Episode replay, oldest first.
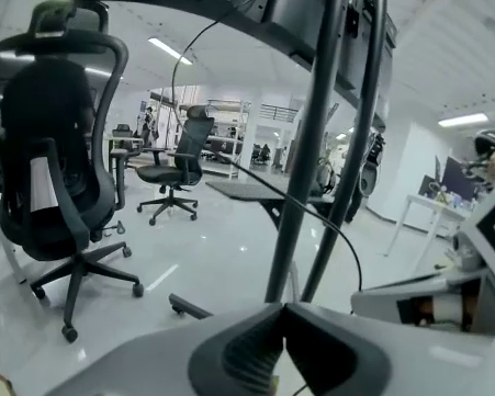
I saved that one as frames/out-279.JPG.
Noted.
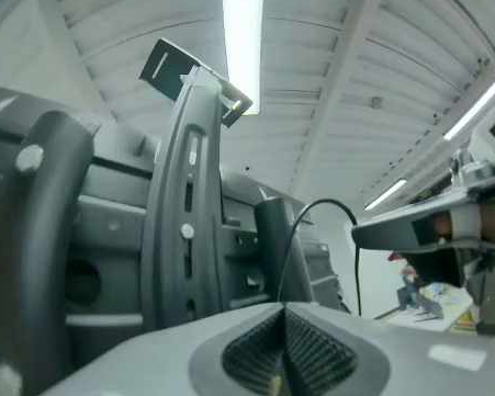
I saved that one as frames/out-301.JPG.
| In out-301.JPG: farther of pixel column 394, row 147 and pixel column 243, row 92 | pixel column 394, row 147 |
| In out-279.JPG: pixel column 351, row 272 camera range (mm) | 1069 |
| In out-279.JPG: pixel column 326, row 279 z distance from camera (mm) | 986 |
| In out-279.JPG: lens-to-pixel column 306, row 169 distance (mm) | 313 |
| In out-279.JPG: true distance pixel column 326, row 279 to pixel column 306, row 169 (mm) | 1015 |
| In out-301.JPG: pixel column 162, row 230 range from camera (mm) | 132 |
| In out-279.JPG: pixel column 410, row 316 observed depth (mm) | 64 |
